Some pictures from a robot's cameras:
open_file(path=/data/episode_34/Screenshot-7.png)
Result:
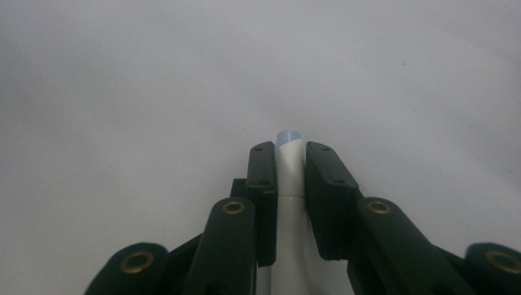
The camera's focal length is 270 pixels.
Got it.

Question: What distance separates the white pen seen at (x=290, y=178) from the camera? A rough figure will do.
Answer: 9 cm

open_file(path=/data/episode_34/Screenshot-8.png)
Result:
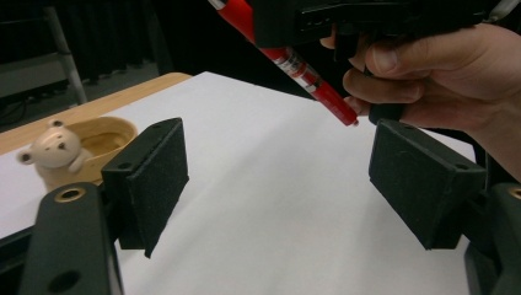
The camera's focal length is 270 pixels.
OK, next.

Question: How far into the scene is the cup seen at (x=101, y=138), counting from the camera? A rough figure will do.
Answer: 25 cm

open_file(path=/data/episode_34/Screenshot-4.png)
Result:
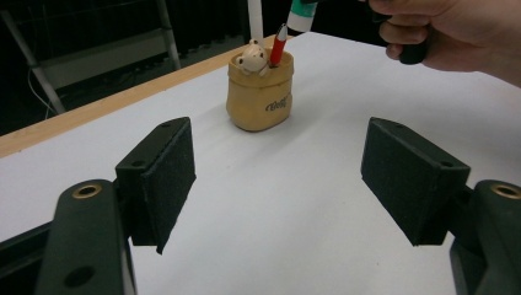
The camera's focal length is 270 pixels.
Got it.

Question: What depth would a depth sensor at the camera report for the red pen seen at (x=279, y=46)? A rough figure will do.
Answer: 26 cm

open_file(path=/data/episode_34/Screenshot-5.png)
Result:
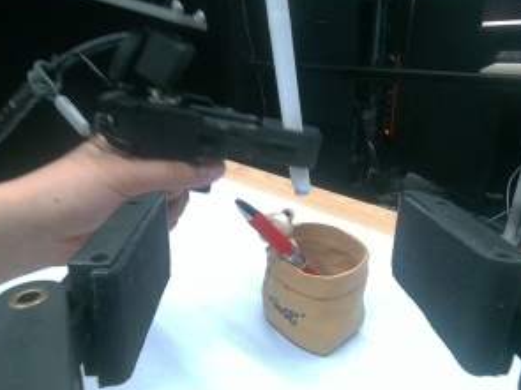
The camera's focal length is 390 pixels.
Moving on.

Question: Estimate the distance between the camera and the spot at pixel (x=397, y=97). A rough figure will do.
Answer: 204 cm

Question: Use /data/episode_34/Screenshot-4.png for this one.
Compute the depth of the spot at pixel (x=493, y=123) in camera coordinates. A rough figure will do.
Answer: 32 cm

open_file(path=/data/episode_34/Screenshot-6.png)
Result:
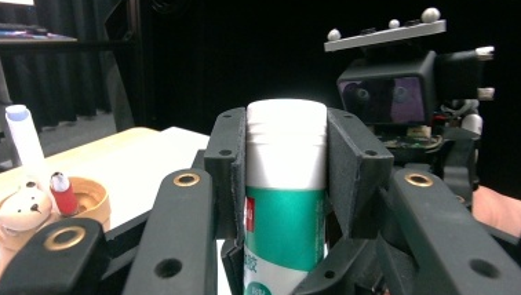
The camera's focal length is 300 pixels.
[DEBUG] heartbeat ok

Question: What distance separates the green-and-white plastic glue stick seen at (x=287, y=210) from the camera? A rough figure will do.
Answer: 8 cm

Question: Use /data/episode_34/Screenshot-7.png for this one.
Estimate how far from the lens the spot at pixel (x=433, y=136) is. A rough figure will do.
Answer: 12 cm

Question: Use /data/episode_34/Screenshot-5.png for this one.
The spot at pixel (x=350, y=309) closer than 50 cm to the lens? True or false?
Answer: true

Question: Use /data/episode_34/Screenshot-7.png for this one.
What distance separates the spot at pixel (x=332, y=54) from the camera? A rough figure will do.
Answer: 14 cm

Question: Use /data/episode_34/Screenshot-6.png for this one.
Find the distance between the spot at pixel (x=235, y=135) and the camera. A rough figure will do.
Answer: 7 cm

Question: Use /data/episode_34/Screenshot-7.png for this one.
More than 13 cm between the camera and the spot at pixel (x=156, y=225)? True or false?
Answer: false

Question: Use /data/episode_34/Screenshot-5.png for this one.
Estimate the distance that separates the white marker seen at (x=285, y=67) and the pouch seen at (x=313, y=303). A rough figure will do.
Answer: 16 cm

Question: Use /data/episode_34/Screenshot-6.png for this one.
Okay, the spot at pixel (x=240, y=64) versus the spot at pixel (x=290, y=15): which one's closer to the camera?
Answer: the spot at pixel (x=290, y=15)

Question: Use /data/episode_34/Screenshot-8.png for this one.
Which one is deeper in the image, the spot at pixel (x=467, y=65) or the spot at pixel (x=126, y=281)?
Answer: the spot at pixel (x=126, y=281)

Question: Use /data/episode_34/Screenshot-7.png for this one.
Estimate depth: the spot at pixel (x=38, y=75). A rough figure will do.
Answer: 14 cm

